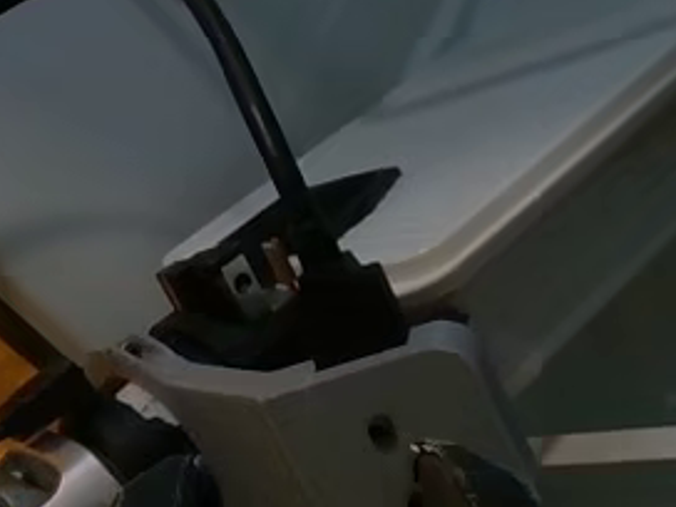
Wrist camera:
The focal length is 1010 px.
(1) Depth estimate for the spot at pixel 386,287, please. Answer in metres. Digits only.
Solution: 0.215
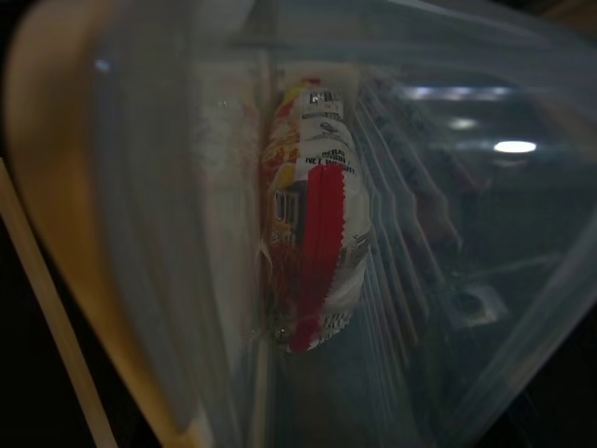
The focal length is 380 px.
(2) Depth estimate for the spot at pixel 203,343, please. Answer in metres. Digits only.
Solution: 0.100
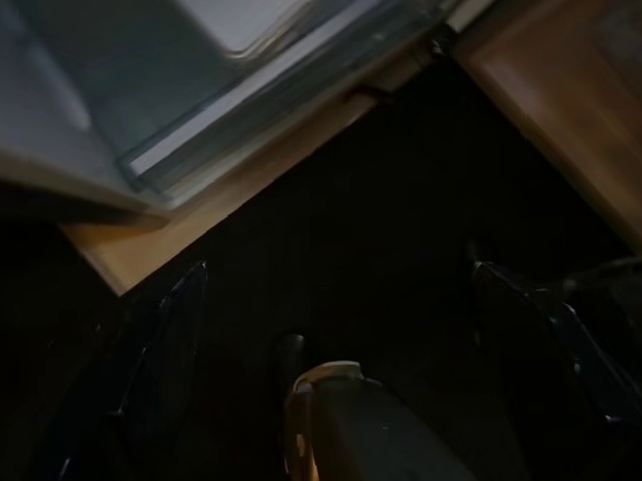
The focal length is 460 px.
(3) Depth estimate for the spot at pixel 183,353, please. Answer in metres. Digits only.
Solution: 0.092
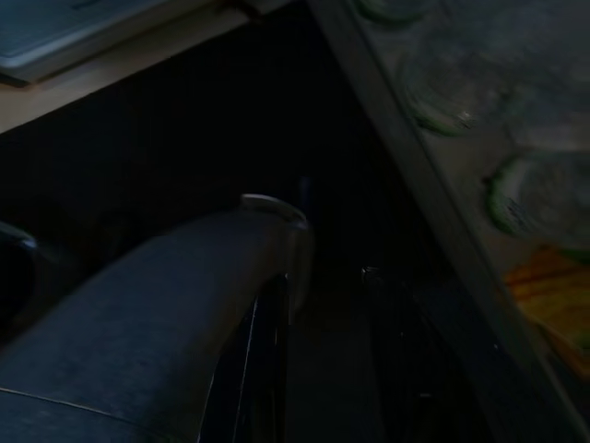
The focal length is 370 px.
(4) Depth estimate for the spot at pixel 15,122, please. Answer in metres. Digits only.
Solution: 0.630
